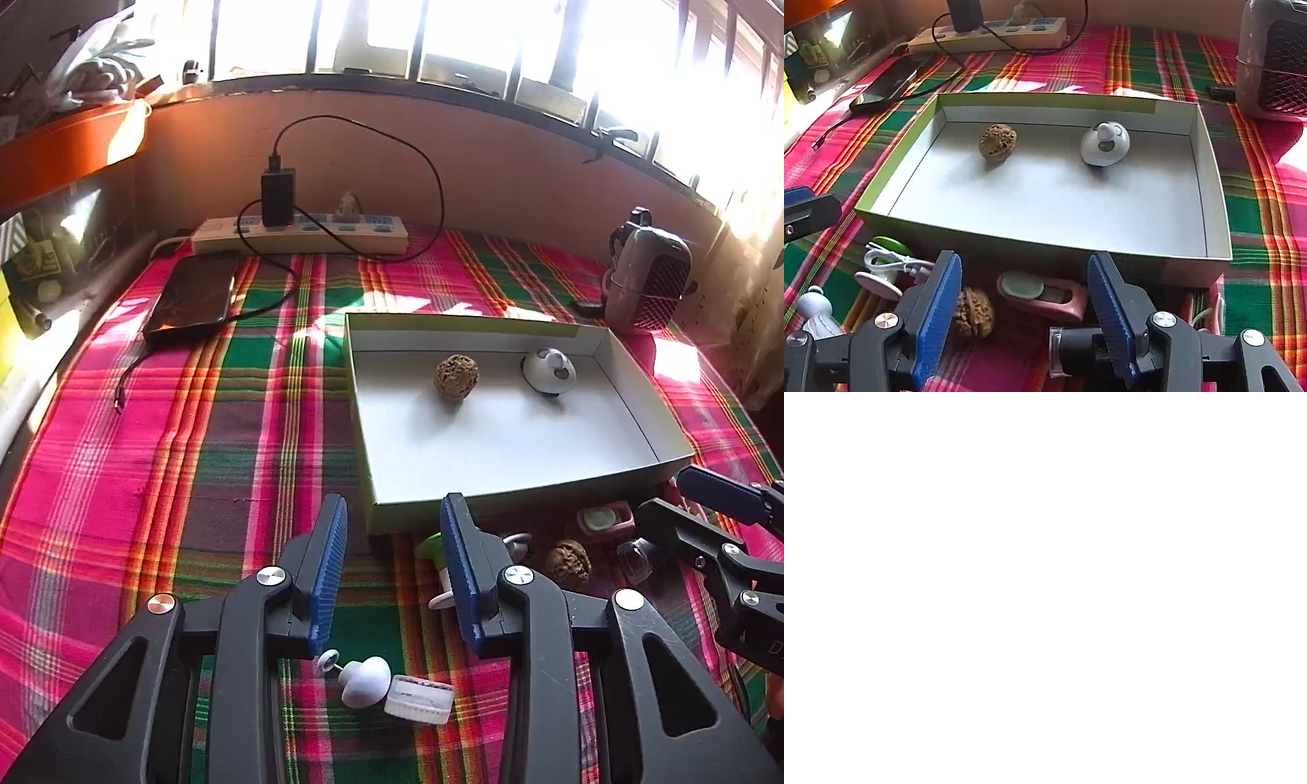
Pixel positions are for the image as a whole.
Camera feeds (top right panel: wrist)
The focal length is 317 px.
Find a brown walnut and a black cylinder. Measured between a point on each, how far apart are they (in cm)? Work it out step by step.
Brown walnut: at (997, 142), depth ≈ 24.7 cm
Black cylinder: at (1075, 351), depth ≈ 13.4 cm
Difference across the image ≈ 12.0 cm
Depth difference = 24.7 - 13.4 = 11.3 cm
Total distance = √(difference across the image² + depth difference²) = √(12.0² + 11.3²) = 16.5 cm
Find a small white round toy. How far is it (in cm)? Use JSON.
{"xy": [1105, 143], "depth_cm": 23.4}
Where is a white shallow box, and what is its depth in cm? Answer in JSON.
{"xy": [1208, 194], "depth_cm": 19.1}
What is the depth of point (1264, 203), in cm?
19.2
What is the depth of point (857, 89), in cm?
43.7
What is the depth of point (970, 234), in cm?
17.6
